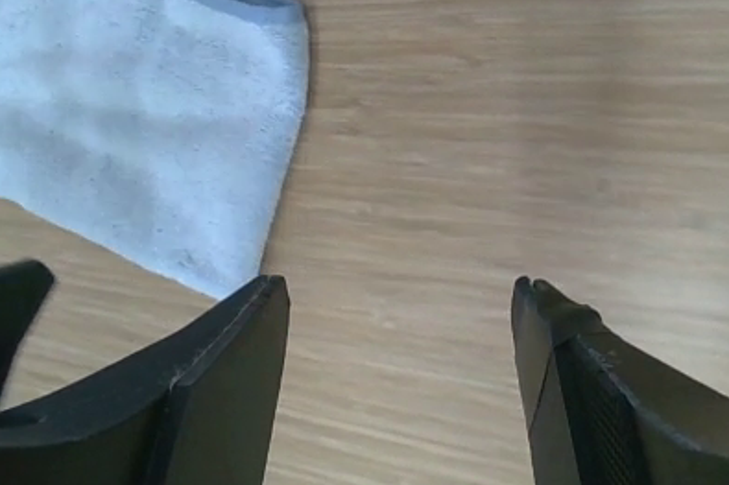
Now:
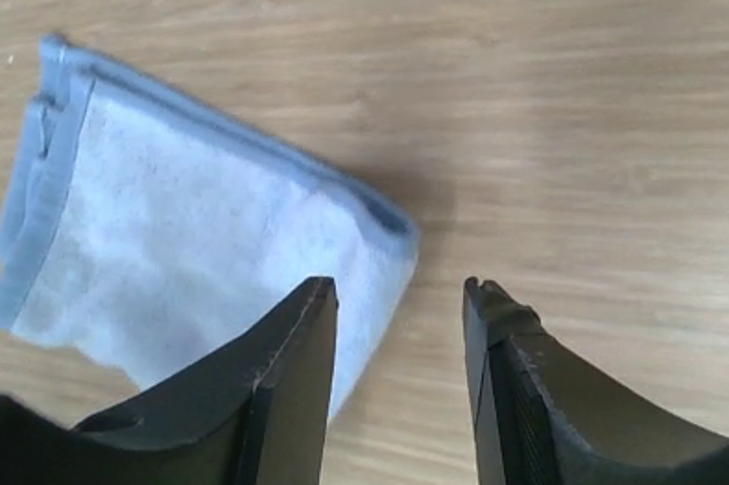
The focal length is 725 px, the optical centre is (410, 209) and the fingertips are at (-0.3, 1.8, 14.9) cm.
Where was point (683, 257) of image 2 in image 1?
[635, 261]
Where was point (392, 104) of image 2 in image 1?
[383, 111]
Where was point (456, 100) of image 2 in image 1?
[443, 111]
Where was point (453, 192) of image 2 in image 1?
[433, 194]
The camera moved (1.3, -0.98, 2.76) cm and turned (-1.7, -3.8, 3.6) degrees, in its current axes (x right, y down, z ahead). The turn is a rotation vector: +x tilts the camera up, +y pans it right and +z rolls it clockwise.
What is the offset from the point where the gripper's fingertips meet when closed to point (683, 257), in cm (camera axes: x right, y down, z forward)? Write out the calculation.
Match in image 1: (635, 261)
Lens distortion: small
Corrected for the turn = (635, 261) rotated by (1.7, 3.8, -3.6) degrees = (691, 224)
Shift in y = 224 − 257 = -33 px
Pixels from centre = 224 − 209 = 15 px
Depth = (focal length × move down − pixels from centre × move ahead) / shift = (725 × (-0.98) − 15 × 2.76) / (-33) = (-710.5 − 41.4) / (-33) = -751.9 / (-33) = 22.8 cm
Right of the camera = (x − centre x) × depth / focal length = (683 − 410) × 22.8 / 725 = 8.6 cm
Down from the camera = (y − centre y) × depth / focal length = (257 − 209) × 22.8 / 725 = 1.5 cm
Offset = (right, down, depth) − fingertips = (8.6, 1.5, 22.8) − (-0.3, 1.8, 14.9) = (8.9, -0.3, 7.9) cm
Would the fingertips close on that exact spot? no
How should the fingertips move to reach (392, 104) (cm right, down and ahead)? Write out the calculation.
Match in image 1: (383, 111)
Lens distortion: small
Corrected for the turn = (383, 111) rotated by (1.7, 3.8, -3.6) degrees = (424, 89)
Shift in x = 424 − 392 = 32 px
Pixels from centre = 424 − 410 = 14 px
Depth = (focal length × move right − pixels from centre × move ahead) / shift = (725 × 1.3 − 14 × 2.76) / 32 = (942.5 − 38.64) / 32 = 903.86 / 32 = 28.2 cm
Right of the camera = (x − centre x) × depth / focal length = (392 − 410) × 28.2 / 725 = -0.7 cm
Down from the camera = (y − centre y) × depth / focal length = (104 − 209) × 28.2 / 725 = -4.1 cm
Offset = (right, down, depth) − fingertips = (-0.7, -4.1, 28.2) − (-0.3, 1.8, 14.9) = (-0.4, -5.9, 13.3) cm
Would the fingertips close on that exact spot? no
